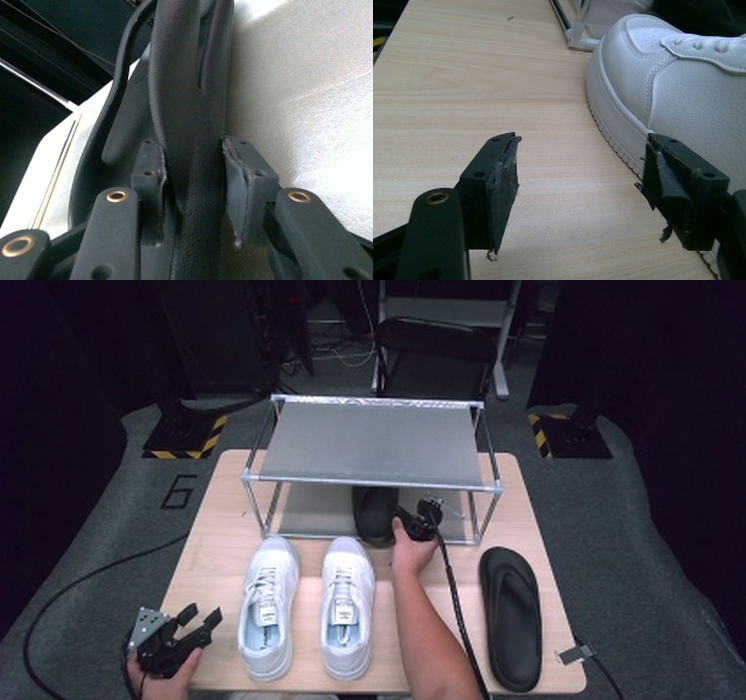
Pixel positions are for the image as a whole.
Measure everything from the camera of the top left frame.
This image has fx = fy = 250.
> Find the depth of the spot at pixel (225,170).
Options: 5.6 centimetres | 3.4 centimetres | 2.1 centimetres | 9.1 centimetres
9.1 centimetres
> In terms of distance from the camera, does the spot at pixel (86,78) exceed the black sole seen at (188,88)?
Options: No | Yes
Yes
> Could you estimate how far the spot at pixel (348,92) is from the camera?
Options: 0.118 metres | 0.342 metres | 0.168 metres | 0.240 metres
0.118 metres
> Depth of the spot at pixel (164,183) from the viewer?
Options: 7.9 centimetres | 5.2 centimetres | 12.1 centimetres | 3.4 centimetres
7.9 centimetres
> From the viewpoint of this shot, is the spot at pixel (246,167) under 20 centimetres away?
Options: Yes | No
Yes
